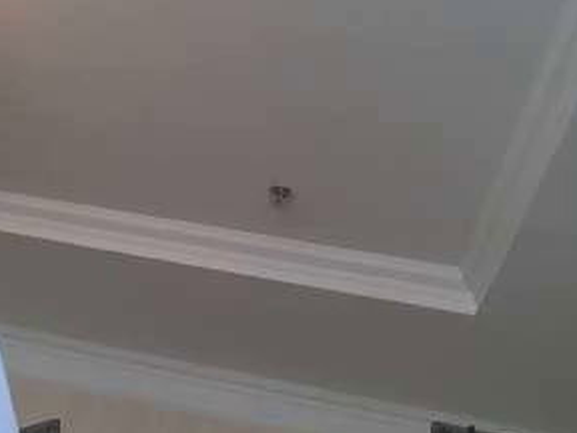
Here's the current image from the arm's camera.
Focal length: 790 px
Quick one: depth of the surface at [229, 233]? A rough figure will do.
295 centimetres

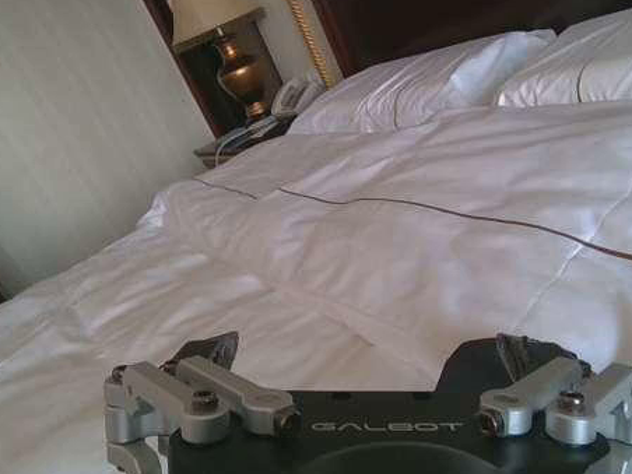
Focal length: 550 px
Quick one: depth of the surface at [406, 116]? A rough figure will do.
141 centimetres

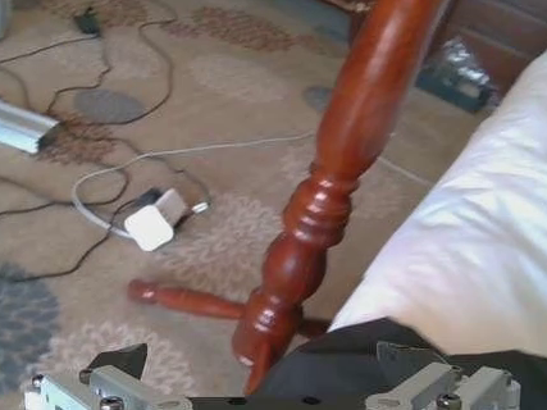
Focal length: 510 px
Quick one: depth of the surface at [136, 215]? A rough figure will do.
122 centimetres

